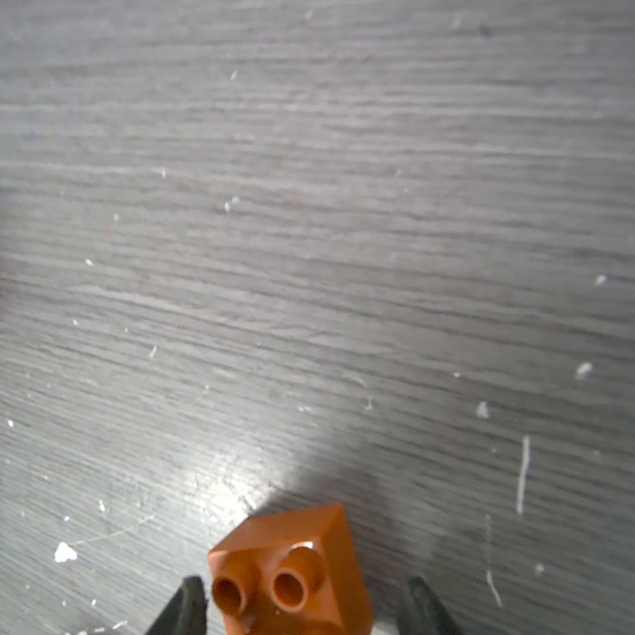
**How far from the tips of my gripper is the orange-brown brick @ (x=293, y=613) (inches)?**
roughly 0.2 inches

